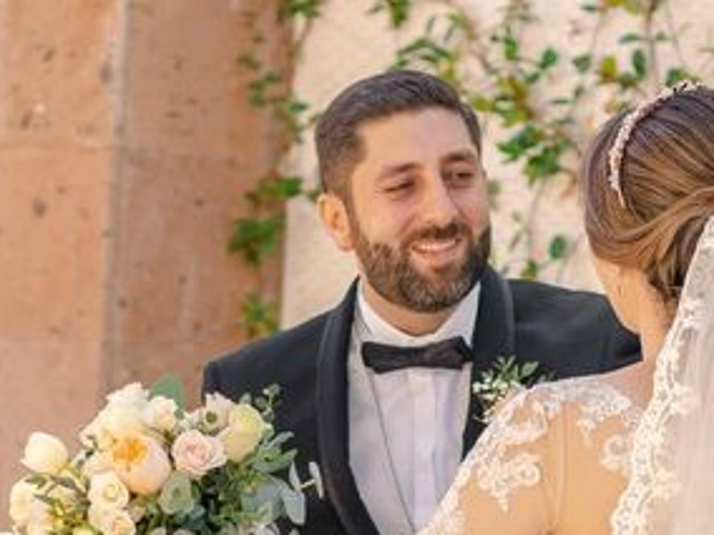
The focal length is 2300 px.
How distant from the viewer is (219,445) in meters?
2.79

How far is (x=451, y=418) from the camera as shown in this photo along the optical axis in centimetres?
338

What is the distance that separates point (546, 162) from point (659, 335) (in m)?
2.32

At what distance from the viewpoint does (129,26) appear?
4.94 m

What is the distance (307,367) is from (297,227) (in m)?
1.79

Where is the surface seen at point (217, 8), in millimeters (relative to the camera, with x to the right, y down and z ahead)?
(-310, -576, 5117)

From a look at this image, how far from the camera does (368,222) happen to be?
11.2 feet

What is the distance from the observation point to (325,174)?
139 inches

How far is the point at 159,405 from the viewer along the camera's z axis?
279 cm

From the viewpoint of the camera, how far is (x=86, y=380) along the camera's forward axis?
4.92 meters

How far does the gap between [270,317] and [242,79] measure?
1.78ft

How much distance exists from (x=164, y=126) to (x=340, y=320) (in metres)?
1.64

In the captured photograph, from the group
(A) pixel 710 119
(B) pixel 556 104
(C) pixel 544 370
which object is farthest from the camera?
(B) pixel 556 104

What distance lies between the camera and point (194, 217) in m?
5.08

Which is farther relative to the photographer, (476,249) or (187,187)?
(187,187)

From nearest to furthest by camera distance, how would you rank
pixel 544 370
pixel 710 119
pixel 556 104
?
pixel 710 119, pixel 544 370, pixel 556 104

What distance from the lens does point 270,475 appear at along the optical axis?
3049mm

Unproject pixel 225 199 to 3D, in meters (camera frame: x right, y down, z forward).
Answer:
(-0.30, -0.15, 5.15)

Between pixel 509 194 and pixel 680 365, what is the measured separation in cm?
249

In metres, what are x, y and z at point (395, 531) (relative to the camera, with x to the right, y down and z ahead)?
(0.06, 0.38, 3.30)

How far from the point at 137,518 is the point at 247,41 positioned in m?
2.58

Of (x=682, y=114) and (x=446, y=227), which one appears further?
(x=446, y=227)

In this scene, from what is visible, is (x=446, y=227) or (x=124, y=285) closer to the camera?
(x=446, y=227)
